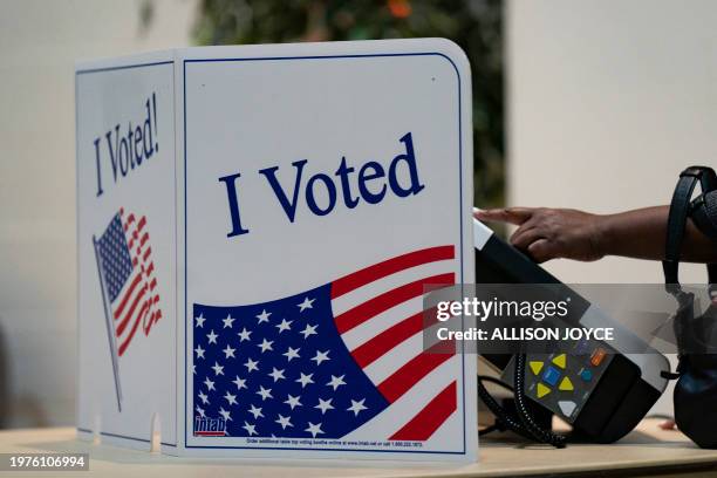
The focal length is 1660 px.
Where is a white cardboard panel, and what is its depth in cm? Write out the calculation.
Position in the image: (273, 246)
Opposite edges: (248, 453), (298, 46)
Size in the image = √((298 − 248)² + (453 − 46)²) = 410 px
Real size ≈ 50.0 cm
Distance = focal length × real size / size in the image = 1660 × 50.0 / 410 = 202.4 cm
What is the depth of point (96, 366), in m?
2.19
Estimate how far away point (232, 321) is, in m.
2.03
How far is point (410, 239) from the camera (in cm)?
199.7
